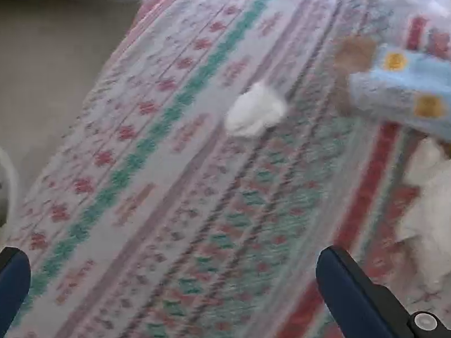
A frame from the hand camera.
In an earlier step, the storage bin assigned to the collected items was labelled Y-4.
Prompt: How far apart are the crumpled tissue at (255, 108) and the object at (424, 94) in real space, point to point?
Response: Somewhere around 11.9 centimetres.

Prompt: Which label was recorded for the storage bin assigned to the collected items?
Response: The recorded storage bin label was Y-4.

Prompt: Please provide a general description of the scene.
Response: A surface is covered with a cloth bearing striped and geometric patterns in red, green and white. Crumpled white items and a light blue object with yellow-orange marks rest upon it. Dark parts of the gripper are visible at the lower edges of the view.

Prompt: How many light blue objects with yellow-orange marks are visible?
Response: There is one such object visible.

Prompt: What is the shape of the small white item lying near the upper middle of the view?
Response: It has an irregular, crumpled shape.

